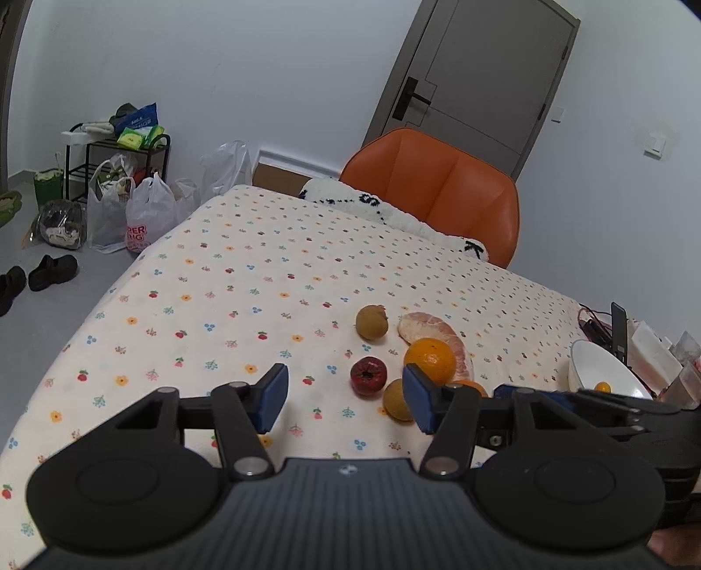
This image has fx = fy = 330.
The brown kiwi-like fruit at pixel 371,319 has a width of 1.0 in.
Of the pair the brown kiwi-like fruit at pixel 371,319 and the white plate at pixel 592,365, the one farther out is the white plate.
